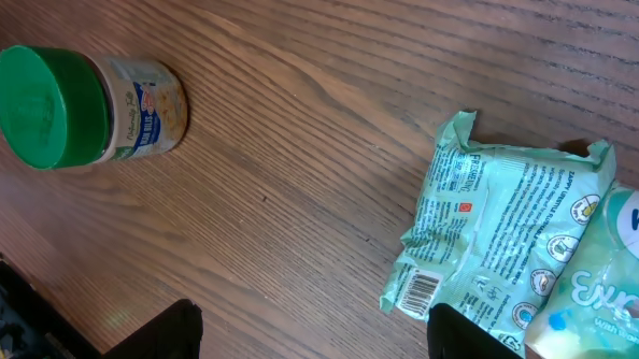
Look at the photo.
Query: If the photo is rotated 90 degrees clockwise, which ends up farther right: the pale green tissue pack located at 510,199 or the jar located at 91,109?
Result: the jar
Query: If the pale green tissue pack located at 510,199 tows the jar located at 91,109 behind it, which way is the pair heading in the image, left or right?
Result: right
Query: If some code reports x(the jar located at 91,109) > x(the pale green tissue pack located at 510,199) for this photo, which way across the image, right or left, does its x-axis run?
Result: left
